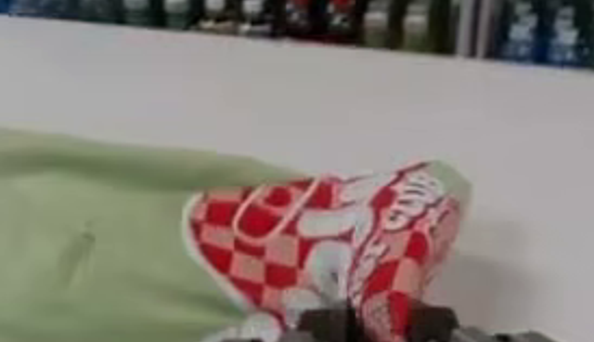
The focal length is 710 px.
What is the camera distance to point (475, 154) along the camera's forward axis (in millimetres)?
299

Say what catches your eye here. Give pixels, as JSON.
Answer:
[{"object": "shirt", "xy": [380, 336]}]

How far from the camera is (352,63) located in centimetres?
39.5

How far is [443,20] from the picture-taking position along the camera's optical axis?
127.2cm

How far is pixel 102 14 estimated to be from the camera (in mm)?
1351

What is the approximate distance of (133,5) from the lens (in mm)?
1341

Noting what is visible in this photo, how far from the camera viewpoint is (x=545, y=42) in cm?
124.1

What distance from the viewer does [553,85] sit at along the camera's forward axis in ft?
1.212

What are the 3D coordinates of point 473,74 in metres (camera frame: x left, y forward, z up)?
(-0.097, 0.383, 0.053)

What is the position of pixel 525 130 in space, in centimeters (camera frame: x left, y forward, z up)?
(-10.6, 32.0, 1.9)

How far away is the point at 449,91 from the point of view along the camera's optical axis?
1.183 ft

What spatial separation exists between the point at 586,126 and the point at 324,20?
101.2cm
